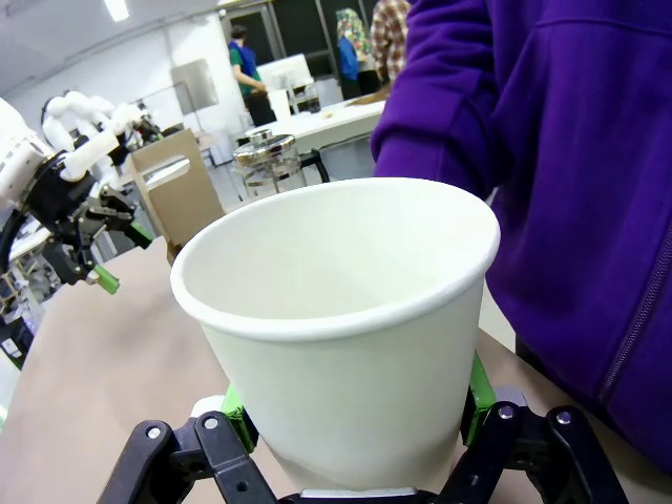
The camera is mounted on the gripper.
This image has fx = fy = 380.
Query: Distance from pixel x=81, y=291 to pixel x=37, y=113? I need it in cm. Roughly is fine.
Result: Around 577 cm
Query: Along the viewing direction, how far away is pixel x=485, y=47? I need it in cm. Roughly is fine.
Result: Around 24 cm
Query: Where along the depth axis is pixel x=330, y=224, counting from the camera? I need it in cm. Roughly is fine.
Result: Around 14 cm
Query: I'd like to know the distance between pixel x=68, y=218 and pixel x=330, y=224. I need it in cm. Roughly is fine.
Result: Around 39 cm
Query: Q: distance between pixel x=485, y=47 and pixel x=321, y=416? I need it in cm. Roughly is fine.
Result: Around 27 cm
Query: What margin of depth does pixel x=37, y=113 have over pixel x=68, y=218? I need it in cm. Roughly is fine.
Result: Around 382 cm
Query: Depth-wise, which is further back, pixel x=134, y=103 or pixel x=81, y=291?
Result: Pixel x=134, y=103
